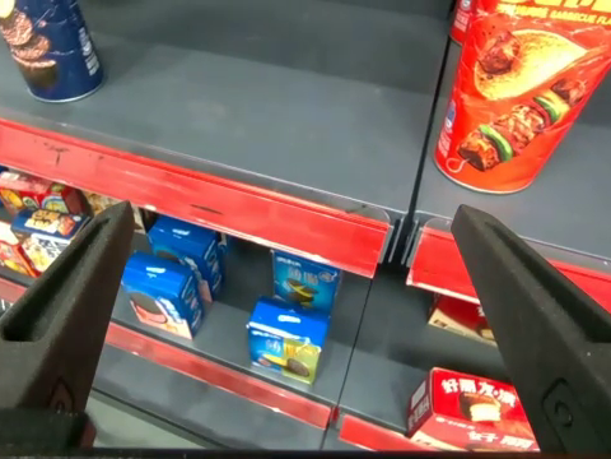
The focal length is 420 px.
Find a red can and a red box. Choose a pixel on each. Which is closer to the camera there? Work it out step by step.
Red can: at (544, 45), depth ≈ 20.4 cm
Red box: at (27, 191), depth ≈ 68.8 cm
Comparison: 20.4 < 68.8
Closer: red can
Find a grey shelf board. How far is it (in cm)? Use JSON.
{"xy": [266, 93], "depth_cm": 36.3}
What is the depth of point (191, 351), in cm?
61.0
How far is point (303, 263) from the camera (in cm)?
56.4
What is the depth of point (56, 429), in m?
0.061
